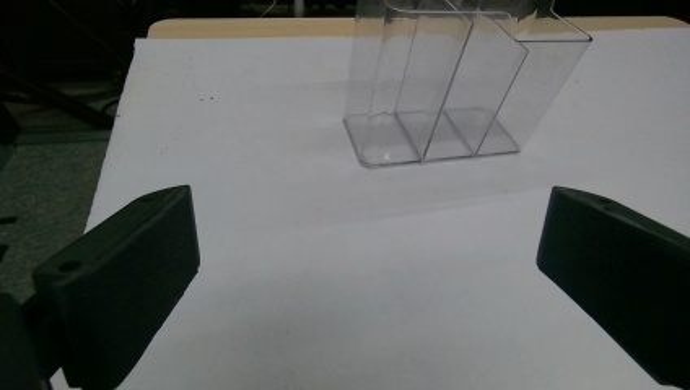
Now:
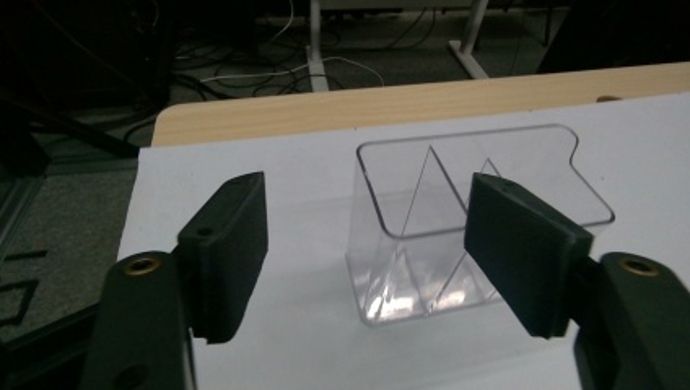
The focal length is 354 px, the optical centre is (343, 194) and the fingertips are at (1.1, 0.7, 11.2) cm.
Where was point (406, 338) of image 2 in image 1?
[401, 179]
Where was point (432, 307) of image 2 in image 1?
[425, 155]
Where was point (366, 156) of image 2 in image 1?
out of view
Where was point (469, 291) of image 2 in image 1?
[457, 145]
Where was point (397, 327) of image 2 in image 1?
[394, 170]
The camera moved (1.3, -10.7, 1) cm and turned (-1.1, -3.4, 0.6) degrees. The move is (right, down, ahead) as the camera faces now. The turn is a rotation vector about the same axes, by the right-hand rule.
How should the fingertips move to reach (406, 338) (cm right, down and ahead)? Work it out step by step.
Match in image 1: (401, 179)
Lens distortion: small
Corrected for the turn = (401, 179) rotated by (1.1, 3.4, -0.6) degrees = (423, 171)
Parallax in y = 171 − 338 = -167 px
Pixels from centre = 171 − 194 = -23 px
Depth = (focal length × move down − pixels from centre × move ahead) ÷ parallax = (354 × (-10.7) − (-23) × 1) ÷ (-167) = (-3787.8 − (-23)) ÷ (-167) = -3764.8 ÷ (-167) = 22.5 cm
Right of the camera = (x − centre x) × depth ÷ focal length = (406 − 343) × 22.5 ÷ 354 = 4.0 cm
Down from the camera = (y − centre y) × depth ÷ focal length = (338 − 194) × 22.5 ÷ 354 = 9.2 cm
Offset = (right, down, depth) − fingertips = (4.0, 9.2, 22.5) − (1.1, 0.7, 11.2) = (2.9, 8.5, 11.3) cm
Between the fingers? no
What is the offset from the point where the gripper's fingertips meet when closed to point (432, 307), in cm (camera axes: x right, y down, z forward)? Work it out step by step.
Match in image 1: (425, 155)
Lens distortion: small
Corrected for the turn = (425, 155) rotated by (1.1, 3.4, -0.6) degrees = (447, 146)
Parallax in y = 146 − 307 = -161 px
Pixels from centre = 146 − 194 = -48 px
Depth = (focal length × move down − pixels from centre × move ahead) ÷ parallax = (354 × (-10.7) − (-48) × 1) ÷ (-161) = (-3787.8 − (-48)) ÷ (-161) = -3739.8 ÷ (-161) = 23.2 cm
Right of the camera = (x − centre x) × depth ÷ focal length = (432 − 343) × 23.2 ÷ 354 = 5.8 cm
Down from the camera = (y − centre y) × depth ÷ focal length = (307 − 194) × 23.2 ÷ 354 = 7.4 cm
Offset = (right, down, depth) − fingertips = (5.8, 7.4, 23.2) − (1.1, 0.7, 11.2) = (4.7, 6.7, 12.0) cm
Between the fingers? no
